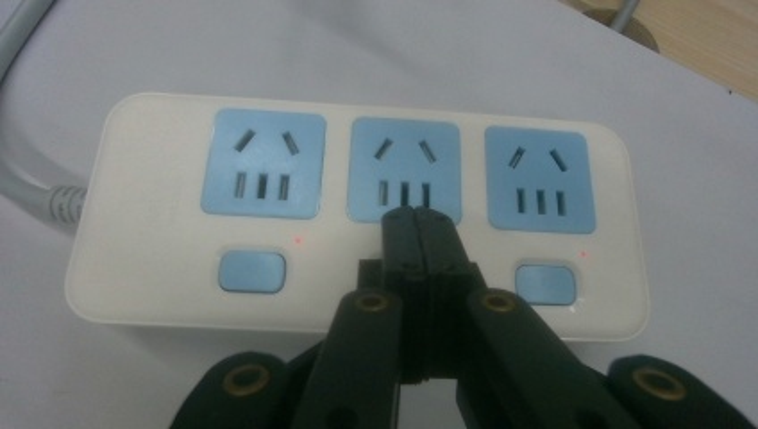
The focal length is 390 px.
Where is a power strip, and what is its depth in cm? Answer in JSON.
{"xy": [245, 188], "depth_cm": 11.3}
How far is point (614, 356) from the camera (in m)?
0.131
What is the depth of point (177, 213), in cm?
11.0
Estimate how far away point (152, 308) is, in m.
0.103
